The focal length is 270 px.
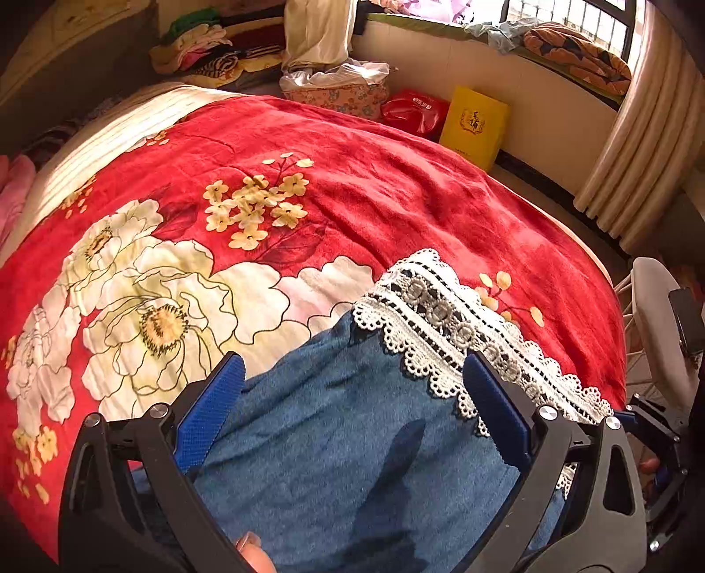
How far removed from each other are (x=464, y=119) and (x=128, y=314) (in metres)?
1.349

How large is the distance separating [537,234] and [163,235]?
1.171ft

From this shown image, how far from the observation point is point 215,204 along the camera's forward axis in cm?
22.4

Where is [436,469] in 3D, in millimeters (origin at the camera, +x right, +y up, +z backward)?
(43, -95, -107)

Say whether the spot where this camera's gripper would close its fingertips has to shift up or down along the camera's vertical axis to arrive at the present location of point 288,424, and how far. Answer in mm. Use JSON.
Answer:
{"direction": "down", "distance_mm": 33}

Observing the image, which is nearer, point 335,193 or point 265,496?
point 265,496

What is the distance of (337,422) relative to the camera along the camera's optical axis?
11.8 centimetres

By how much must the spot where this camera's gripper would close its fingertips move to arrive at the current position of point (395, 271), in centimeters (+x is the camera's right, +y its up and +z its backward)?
(2.5, 4.1, -2.6)

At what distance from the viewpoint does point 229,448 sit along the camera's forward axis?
0.334 feet

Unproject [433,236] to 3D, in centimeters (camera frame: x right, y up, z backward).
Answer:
(6.3, 3.4, -20.0)

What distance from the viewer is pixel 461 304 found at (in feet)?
0.485

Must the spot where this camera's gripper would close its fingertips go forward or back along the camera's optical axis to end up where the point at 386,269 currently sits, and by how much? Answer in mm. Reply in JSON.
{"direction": "forward", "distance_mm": 57}

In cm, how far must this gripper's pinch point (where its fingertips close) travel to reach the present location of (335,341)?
1.1

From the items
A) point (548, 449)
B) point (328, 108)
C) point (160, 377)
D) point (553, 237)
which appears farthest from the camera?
point (328, 108)

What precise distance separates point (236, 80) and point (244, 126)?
45.54 inches

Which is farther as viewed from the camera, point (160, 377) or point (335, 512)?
point (160, 377)

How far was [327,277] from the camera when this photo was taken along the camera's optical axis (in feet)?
0.592

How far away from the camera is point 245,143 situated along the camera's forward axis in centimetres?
29.0

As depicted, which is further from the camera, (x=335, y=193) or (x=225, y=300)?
(x=335, y=193)

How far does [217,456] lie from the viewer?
98 mm

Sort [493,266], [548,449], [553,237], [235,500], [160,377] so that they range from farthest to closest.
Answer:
[553,237] > [493,266] > [160,377] > [235,500] > [548,449]

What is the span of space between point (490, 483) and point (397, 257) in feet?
0.526

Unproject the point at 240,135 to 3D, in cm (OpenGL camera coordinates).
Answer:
(-15.0, 19.6, -30.5)

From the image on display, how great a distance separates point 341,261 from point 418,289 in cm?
6.2

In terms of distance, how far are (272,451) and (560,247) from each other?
0.964ft

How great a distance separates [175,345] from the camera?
0.481ft

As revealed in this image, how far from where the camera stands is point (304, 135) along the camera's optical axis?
0.286 metres
